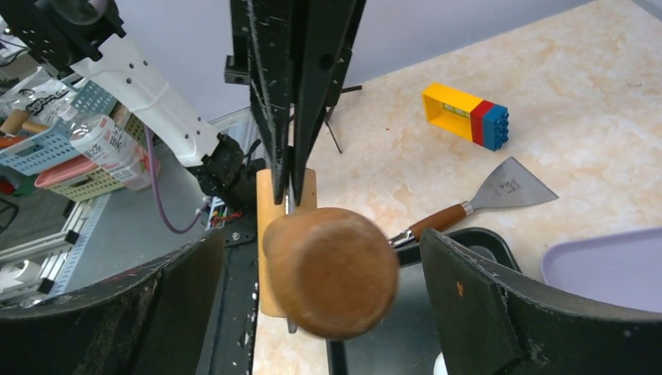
To get rid of the wooden handle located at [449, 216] with a single half-width crop, which side should I cut away, right or left?
A: left
B: right
B: right

If this photo were printed across a two-page spread, which page would the wooden handle be on, right or left?
A: right
B: left
A: right

